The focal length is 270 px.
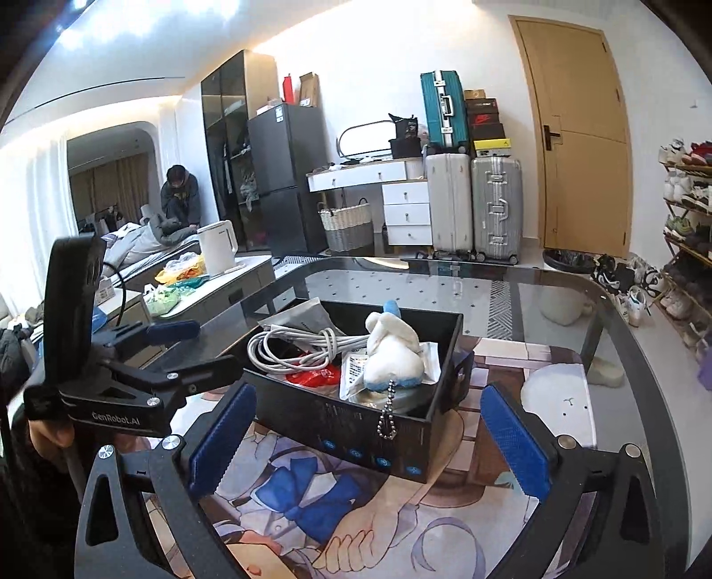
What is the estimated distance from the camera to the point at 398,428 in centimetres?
14.0

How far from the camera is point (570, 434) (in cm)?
16.5

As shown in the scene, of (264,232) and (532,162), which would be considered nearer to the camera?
(532,162)

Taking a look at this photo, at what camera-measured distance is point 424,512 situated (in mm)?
141

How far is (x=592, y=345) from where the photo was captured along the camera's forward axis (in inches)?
10.89

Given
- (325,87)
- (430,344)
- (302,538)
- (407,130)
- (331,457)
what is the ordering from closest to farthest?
(302,538) < (331,457) < (430,344) < (407,130) < (325,87)

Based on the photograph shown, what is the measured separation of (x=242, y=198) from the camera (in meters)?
2.490

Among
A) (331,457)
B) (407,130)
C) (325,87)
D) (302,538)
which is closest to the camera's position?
(302,538)

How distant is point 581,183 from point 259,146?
2814 millimetres

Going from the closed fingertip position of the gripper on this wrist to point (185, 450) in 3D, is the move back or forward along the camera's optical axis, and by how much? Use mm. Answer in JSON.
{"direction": "back", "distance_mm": 70}

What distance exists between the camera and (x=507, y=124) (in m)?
1.607

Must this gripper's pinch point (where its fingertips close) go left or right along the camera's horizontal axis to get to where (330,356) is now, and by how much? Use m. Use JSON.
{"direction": "left", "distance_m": 0.033}

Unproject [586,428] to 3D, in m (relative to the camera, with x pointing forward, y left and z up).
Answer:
(0.163, -0.187, -0.103)

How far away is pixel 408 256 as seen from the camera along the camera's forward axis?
2.078 metres

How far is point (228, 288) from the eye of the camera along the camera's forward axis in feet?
3.163

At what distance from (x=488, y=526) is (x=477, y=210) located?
6.059 ft

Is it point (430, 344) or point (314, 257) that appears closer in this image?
point (430, 344)

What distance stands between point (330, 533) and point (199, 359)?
31.0 centimetres

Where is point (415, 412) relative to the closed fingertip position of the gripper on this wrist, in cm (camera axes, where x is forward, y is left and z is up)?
(6.0, -3.3, -3.9)

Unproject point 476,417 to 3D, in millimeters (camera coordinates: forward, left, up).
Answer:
(207, -92, -93)

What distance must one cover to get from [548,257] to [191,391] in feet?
3.978

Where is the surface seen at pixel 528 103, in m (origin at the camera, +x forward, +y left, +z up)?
(1.424, -1.259, 1.621)

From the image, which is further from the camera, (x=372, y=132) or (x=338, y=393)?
(x=372, y=132)

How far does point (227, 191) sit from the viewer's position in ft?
8.162

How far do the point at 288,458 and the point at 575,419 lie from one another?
0.250 meters

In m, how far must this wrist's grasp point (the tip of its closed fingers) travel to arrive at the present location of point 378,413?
0.023

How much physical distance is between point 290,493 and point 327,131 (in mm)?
2757
